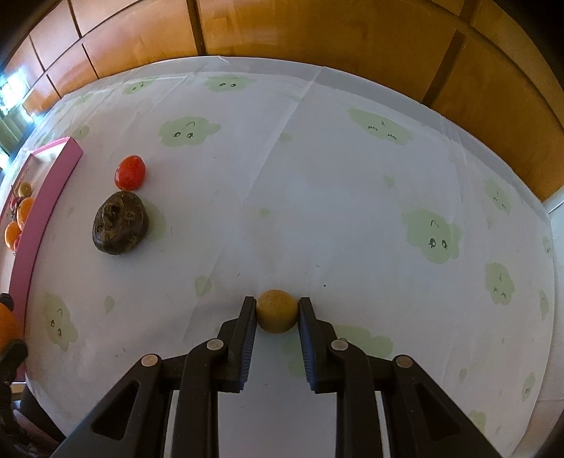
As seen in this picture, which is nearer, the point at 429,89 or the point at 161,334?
the point at 161,334

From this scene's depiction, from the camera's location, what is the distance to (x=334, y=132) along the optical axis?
6.69 inches

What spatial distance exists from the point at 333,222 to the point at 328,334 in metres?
0.078

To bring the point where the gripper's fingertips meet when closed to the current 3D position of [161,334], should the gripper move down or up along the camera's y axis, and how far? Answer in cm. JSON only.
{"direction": "down", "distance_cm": 1.9}

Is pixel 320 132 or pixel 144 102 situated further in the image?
pixel 144 102

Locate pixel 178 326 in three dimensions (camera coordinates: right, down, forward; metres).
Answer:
(-0.060, 0.049, 0.116)

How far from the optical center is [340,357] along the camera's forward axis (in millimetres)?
70

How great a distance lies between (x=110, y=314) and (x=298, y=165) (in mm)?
178

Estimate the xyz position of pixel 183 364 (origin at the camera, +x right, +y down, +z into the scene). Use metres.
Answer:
(-0.036, 0.046, 0.069)

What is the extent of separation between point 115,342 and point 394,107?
0.353 meters

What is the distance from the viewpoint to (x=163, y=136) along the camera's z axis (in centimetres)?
16.9

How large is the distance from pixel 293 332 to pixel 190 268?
0.074 meters

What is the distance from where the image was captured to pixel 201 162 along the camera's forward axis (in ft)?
0.514

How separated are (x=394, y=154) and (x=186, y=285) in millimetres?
200

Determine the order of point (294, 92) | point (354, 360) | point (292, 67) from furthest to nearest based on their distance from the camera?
point (292, 67) > point (294, 92) > point (354, 360)

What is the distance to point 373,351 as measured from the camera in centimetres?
11.2

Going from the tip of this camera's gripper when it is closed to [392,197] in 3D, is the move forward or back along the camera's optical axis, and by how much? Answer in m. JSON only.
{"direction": "forward", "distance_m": 0.020}

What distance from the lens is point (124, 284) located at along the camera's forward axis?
0.122 meters

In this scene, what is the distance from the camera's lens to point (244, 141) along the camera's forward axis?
6.45 inches

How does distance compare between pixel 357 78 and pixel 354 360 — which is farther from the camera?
pixel 357 78

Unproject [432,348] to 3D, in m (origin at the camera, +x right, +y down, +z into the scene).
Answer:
(0.109, 0.072, 0.110)

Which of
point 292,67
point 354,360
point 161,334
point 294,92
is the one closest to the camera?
point 354,360

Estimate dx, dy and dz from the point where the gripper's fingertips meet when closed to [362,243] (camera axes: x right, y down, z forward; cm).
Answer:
(5.5, -3.8, 0.7)

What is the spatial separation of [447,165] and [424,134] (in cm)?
4.6

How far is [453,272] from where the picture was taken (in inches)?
5.08

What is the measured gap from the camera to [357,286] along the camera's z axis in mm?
126

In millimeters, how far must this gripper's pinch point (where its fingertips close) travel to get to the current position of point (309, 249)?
39
